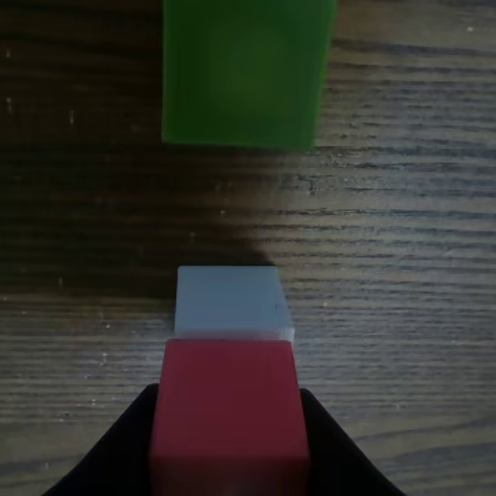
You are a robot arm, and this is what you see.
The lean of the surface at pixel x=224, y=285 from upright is 1 degree.
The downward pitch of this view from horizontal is 61 degrees.
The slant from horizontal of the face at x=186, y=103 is 12 degrees.
